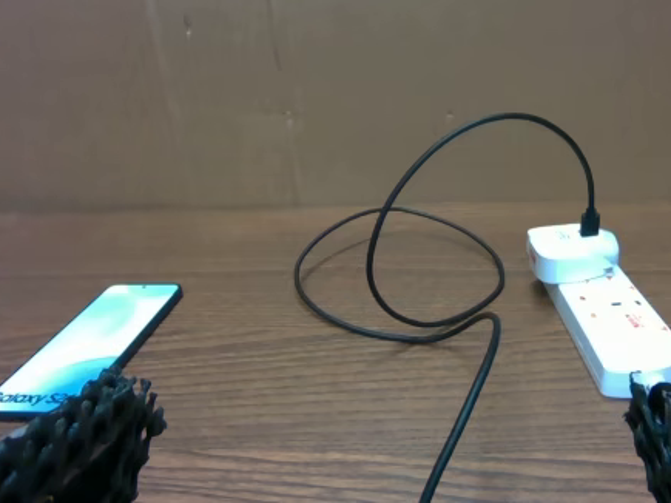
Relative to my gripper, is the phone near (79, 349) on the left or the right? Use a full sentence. The phone near (79, 349) lies to the gripper's left.
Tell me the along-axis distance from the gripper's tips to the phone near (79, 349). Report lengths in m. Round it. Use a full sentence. Along where the gripper points, the separation between its tips and the phone near (79, 349) is 0.24 m.
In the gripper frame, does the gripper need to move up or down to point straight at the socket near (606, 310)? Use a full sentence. In the end effector's frame, the vertical direction toward the socket near (606, 310) is down.
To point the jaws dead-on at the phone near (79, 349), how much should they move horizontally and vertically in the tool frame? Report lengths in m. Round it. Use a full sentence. To line the gripper up with the phone near (79, 349) in its own frame, it should move 0.25 m to the left and 0.18 m down.
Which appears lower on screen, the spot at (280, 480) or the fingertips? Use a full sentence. The spot at (280, 480) is lower in the photo.
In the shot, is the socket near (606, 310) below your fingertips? No.
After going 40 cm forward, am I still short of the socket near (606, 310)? No.
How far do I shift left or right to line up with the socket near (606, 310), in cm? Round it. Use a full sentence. Centering the tool tip on the socket near (606, 310) calls for a sideways translation of 15 cm to the right.
